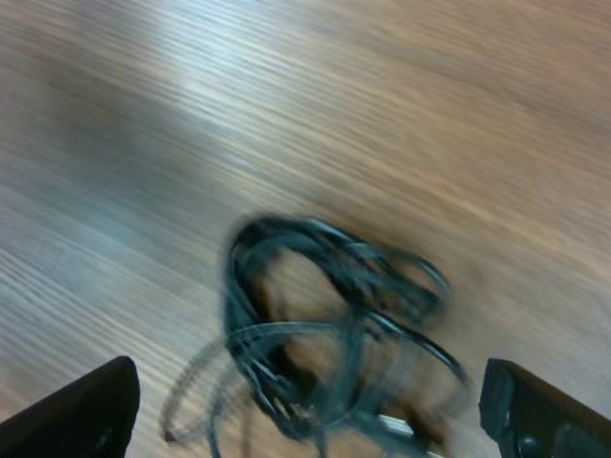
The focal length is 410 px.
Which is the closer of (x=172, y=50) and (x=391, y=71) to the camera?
(x=391, y=71)

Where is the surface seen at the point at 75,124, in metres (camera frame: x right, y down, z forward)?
(-0.120, -0.055, 0.217)

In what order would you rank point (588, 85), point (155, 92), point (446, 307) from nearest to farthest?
point (588, 85) → point (446, 307) → point (155, 92)

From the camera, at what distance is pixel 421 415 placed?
0.191 meters

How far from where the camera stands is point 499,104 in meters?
0.155

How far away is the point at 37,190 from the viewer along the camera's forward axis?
0.767ft

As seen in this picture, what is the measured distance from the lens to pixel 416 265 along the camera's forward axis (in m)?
0.177

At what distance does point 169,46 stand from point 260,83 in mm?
49

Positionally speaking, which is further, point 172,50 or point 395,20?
point 172,50

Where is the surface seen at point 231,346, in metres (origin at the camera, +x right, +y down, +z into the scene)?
(-0.038, 0.060, 0.212)

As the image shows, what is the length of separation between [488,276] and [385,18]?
4.42 inches

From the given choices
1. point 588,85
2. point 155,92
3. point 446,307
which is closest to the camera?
point 588,85

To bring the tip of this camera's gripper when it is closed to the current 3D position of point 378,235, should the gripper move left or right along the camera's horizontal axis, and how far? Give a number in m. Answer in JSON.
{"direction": "right", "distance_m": 0.030}

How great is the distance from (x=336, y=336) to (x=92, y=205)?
147mm

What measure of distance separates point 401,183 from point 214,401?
0.155 m

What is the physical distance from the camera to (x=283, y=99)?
180mm

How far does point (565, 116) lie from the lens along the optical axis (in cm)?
14.9

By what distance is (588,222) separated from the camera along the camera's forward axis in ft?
0.504

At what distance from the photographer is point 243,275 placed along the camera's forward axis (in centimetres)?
20.4

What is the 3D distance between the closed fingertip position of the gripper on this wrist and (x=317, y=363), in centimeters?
11.2

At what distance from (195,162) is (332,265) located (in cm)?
8.2

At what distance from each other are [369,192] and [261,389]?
11.3cm

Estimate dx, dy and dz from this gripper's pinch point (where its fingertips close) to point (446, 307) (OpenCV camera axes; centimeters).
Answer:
(5.9, -0.1, 8.2)

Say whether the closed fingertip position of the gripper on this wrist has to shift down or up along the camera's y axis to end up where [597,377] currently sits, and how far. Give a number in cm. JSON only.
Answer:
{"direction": "down", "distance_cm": 2.6}

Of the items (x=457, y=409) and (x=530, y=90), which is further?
(x=457, y=409)

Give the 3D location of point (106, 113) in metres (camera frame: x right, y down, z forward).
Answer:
(-0.101, -0.058, 0.210)

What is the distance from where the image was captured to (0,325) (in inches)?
10.53
